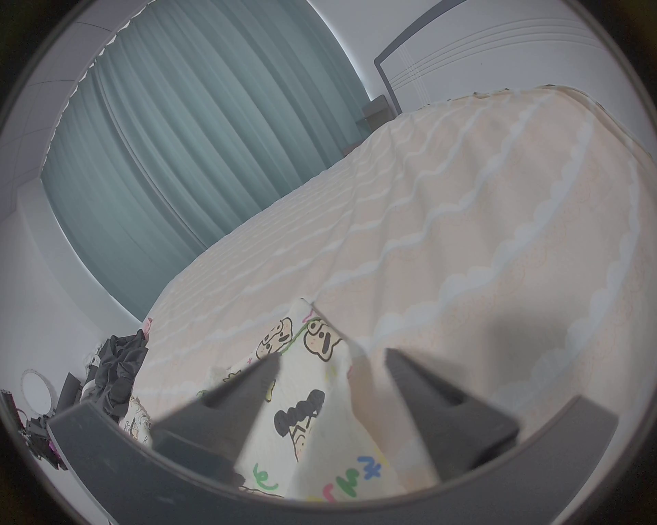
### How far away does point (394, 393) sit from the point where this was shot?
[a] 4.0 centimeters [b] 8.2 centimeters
[b]

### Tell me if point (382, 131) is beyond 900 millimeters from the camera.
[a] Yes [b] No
[b]

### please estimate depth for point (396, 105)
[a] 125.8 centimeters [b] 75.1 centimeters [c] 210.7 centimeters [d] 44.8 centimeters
[b]

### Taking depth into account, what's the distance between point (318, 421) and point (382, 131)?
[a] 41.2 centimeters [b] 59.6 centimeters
[b]

